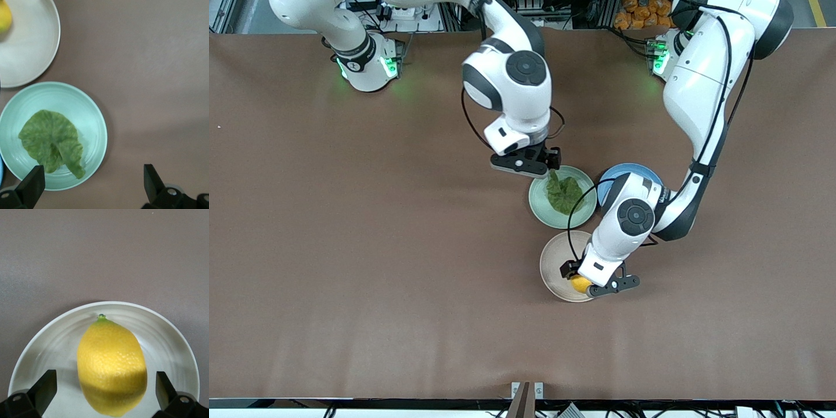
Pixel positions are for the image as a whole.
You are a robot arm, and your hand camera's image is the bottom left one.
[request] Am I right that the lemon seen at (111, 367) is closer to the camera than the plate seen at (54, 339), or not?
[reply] Yep.
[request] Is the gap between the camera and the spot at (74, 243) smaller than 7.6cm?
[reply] Nope.
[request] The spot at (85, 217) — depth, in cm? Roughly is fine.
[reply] 19cm.
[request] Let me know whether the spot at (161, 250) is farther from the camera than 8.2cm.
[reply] Yep.
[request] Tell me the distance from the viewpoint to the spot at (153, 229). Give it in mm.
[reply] 195mm.
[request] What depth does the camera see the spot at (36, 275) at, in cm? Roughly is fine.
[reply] 19cm.
